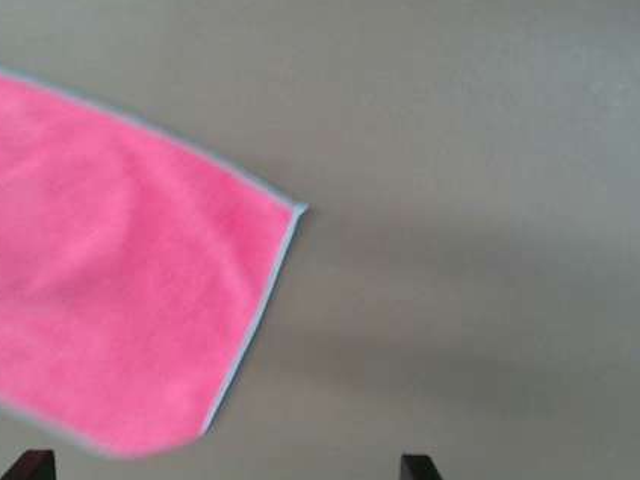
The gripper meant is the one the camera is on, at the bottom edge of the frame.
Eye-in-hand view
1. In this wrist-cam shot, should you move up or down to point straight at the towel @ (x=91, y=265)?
Up
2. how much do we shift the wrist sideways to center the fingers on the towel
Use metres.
Left 0.111 meters
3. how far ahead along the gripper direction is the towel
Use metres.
~0.245 meters
